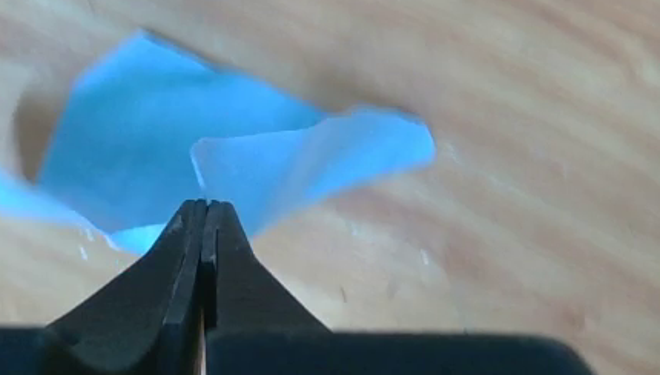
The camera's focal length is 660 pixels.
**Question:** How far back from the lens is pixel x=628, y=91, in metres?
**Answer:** Approximately 0.251 m.

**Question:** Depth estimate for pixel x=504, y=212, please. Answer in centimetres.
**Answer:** Somewhere near 25.8 cm.

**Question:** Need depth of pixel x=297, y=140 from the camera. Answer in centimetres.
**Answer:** Its depth is about 23.9 cm.

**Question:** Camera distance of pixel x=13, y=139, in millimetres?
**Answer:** Approximately 226 mm.

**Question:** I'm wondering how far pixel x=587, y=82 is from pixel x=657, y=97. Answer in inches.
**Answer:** Around 1.0 in.

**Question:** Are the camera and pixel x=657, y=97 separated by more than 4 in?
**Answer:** Yes.

